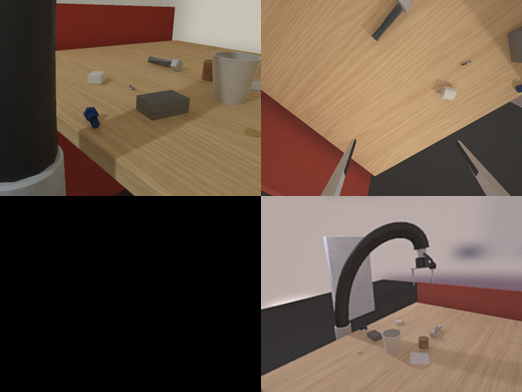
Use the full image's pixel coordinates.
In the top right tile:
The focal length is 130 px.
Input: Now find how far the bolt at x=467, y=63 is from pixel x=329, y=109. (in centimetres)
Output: 39.6 centimetres
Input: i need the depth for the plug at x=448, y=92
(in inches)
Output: 12.8 inches
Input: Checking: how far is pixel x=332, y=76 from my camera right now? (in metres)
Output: 0.333 metres
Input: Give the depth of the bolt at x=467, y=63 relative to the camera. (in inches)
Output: 12.3 inches
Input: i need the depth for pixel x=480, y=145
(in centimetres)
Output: 148.8 centimetres
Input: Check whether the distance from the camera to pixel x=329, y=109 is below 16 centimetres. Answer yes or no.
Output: No
